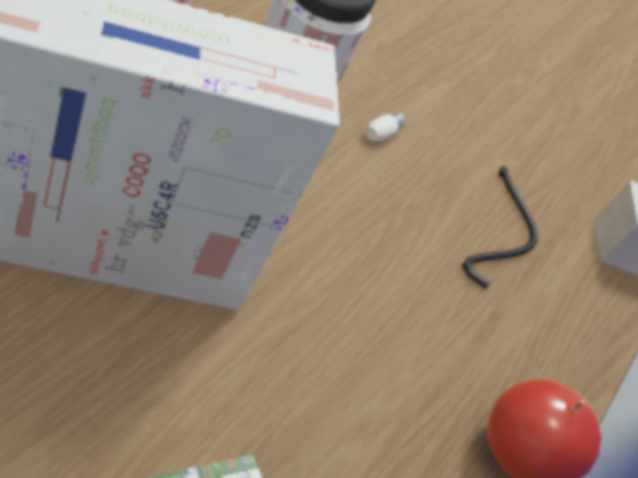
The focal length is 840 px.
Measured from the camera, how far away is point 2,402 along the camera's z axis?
41.8 cm

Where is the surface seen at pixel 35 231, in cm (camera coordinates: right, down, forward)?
(-15.6, -0.4, 44.9)

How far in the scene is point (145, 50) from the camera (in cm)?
38.0

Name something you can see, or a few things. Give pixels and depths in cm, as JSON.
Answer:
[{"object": "box", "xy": [61, 117], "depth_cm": 38.7}]

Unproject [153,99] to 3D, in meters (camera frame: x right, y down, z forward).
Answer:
(-0.077, -0.064, 0.381)

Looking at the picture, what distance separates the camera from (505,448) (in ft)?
1.595

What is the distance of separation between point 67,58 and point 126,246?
0.431 feet

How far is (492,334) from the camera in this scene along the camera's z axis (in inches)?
22.80

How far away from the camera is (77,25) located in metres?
0.373

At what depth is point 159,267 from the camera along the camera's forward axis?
1.563ft

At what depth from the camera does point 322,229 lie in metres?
0.581

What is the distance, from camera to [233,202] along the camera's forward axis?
436 millimetres
